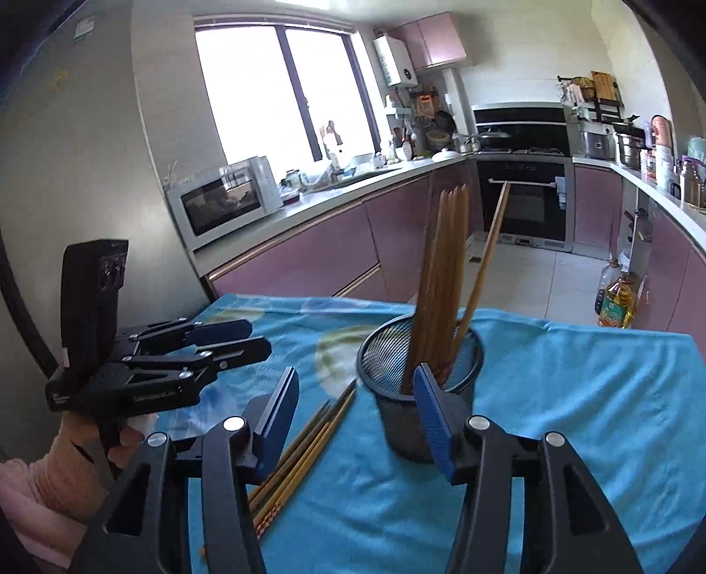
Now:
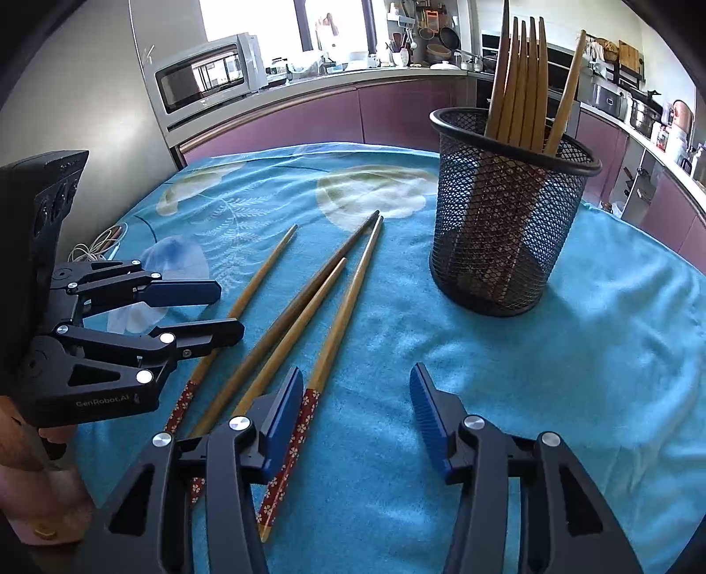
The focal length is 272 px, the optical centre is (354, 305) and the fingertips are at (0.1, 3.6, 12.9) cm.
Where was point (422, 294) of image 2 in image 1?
[375, 448]
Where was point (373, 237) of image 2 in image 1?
[347, 401]
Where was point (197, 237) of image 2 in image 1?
[232, 388]
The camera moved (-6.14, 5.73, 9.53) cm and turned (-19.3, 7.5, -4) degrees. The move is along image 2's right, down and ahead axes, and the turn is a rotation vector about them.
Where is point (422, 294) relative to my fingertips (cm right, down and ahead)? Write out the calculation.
Match in image 1: (375, 448)
Lens distortion: large, but it has little effect on this depth
With the camera's turn undone = (375, 448) rotated by (19.3, -7.5, 4) degrees = (333, 345)
Disparity in x = 333 - 422 = -89 px
Pixels from centre = 333 - 354 = -21 px
Depth = (focal length * move right - pixels from centre * move ahead) / disparity = (272 * (-6.14) - (-21) * 9.53) / (-89) = (-1670.08 - (-200.13)) / (-89) = -1469.95 / (-89) = 16.5 cm
Right of the camera = (x - centre x) * depth / focal length = (422 - 354) * 16.5 / 272 = 4.1 cm
Down from the camera = (y - centre y) * depth / focal length = (294 - 305) * 16.5 / 272 = -0.7 cm
Offset = (right, down, depth) - fingertips = (4.1, -0.7, 16.5) - (0.1, 3.6, 12.9) = (4.0, -4.3, 3.6) cm
Is that point where the fingertips would close? no
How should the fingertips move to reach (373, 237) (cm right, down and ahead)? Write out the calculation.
Match in image 1: (347, 401)
Lens distortion: too large to triangulate
Depth ≈ 19.5 cm
Right of the camera = (x - centre x) * depth / focal length = (373 - 354) * 19.5 / 272 = 1.4 cm
Down from the camera = (y - centre y) * depth / focal length = (237 - 305) * 19.5 / 272 = -4.9 cm
Offset = (right, down, depth) - fingertips = (1.4, -4.9, 19.5) - (0.1, 3.6, 12.9) = (1.3, -8.5, 6.6) cm
Is that point where the fingertips would close? no
